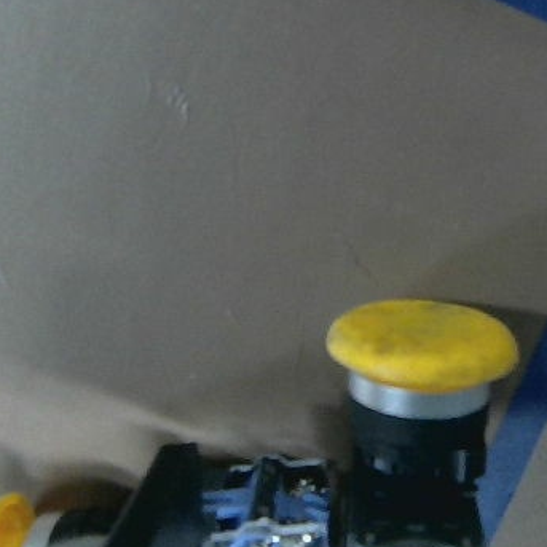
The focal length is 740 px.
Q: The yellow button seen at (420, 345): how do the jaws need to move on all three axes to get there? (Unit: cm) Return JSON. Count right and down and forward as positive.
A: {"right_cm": -0.3, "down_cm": -3.0, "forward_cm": -1.8}
